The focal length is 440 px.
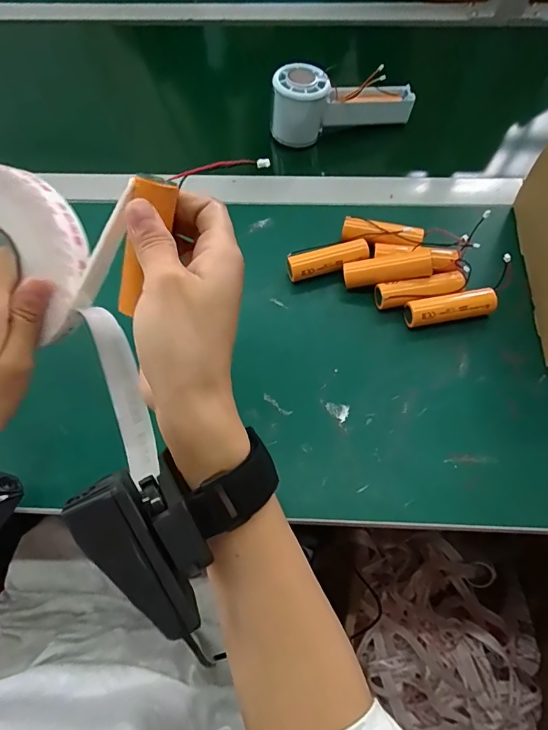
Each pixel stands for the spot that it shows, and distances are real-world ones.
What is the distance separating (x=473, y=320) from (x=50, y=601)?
0.451 m

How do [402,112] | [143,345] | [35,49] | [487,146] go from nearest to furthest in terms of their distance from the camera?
[143,345]
[402,112]
[35,49]
[487,146]

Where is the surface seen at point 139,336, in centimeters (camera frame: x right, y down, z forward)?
(-5.7, -1.2, 18.6)

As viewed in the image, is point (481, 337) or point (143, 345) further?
point (481, 337)

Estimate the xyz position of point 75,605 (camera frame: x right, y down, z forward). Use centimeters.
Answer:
(-17.8, 21.7, 39.4)

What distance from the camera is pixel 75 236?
0.812ft

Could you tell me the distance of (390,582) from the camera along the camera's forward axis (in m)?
0.760

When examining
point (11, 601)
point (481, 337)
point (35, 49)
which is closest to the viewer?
point (481, 337)

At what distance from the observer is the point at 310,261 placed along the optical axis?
381 mm

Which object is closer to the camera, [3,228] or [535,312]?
[3,228]

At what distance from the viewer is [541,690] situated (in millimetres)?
719

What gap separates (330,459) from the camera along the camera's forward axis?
0.322 m

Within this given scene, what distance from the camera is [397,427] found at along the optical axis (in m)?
0.331

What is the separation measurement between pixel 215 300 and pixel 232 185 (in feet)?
0.998

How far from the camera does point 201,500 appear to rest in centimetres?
18.9

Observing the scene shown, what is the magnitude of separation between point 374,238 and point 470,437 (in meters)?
0.185

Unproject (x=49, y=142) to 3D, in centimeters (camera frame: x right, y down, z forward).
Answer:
(-49.4, -49.1, 96.5)

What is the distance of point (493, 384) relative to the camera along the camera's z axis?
1.125 ft

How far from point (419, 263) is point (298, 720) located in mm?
315

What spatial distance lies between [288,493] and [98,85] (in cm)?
87.6

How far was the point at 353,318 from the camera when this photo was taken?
0.376m

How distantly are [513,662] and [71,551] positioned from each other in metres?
0.717

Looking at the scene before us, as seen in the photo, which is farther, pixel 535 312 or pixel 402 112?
pixel 402 112
